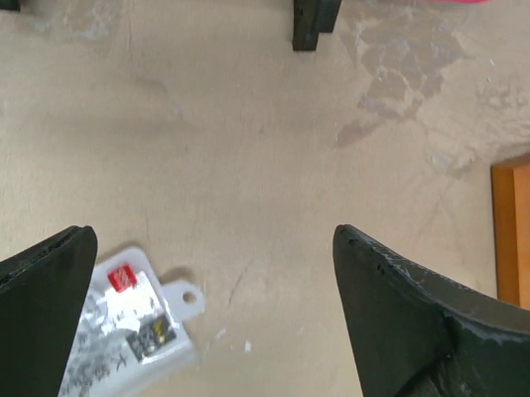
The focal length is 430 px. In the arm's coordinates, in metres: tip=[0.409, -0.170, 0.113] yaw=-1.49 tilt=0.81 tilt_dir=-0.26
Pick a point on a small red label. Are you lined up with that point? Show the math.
Small red label: pixel (121, 277)
Spot straight below the gripper: (162, 193)
Error right in the image ≈ -0.024 m
Error up in the image ≈ -0.045 m
Image right, in the arm's axes = (cos(yaw), sin(yaw)) = (cos(-1.49), sin(-1.49)) = (0.081, -0.997)
Image up, in the arm's axes = (-sin(yaw), cos(yaw)) = (0.997, 0.081)
Move = error right × image right + error up × image up = -0.024 × (0.081, -0.997) + (-0.045) × (0.997, 0.081) = (-0.047, 0.020) m
Goal = tip + move = (0.409, -0.170) + (-0.047, 0.020) = (0.362, -0.150) m
Length of the move = √((-0.047)² + 0.020²) = 0.051 m
Lined up (within 0.02 m)? 0.051 ≥ 0.02, so no
